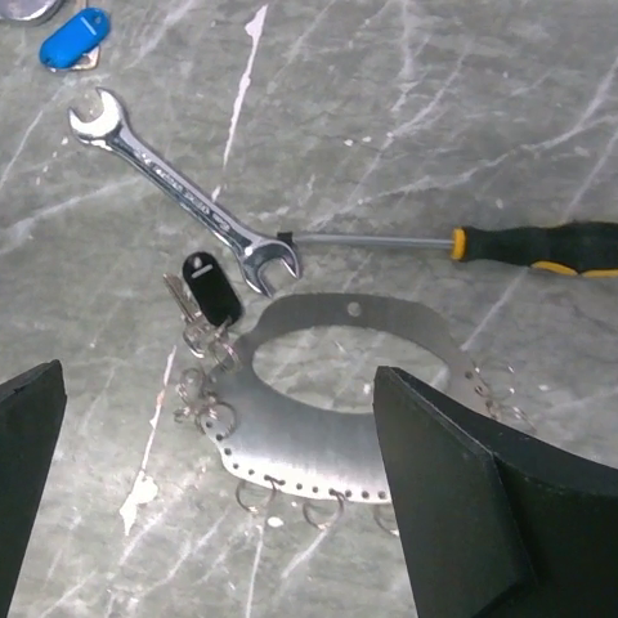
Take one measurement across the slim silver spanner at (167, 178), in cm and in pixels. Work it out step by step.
Actual span ≈ 13.8 cm
Edge pixels: (96, 117), (267, 263)
Apparent span = sqrt((267 - 96)^2 + (263 - 117)^2) = 225 px
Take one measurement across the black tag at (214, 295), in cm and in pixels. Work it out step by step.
Actual span ≈ 4.9 cm
Edge pixels: (191, 254), (231, 325)
Apparent span = sqrt((231 - 191)^2 + (325 - 254)^2) = 81 px
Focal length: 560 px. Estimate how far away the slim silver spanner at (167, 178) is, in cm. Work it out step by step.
Distance from the camera = focal length * actual span / apparent span = 560 * 13.8 / 225 = 34.3 cm
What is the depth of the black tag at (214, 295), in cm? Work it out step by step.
Distance from the camera = focal length * actual span / apparent span = 560 * 4.9 / 81 = 33.9 cm
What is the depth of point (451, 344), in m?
0.319
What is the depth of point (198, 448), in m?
0.333
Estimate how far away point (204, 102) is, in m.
0.338
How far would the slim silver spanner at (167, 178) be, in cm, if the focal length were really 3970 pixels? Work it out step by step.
Distance from the camera = focal length * actual span / apparent span = 3970 * 13.8 / 225 = 243.5 cm
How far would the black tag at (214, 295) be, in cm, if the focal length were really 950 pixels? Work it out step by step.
Distance from the camera = focal length * actual span / apparent span = 950 * 4.9 / 81 = 57.5 cm
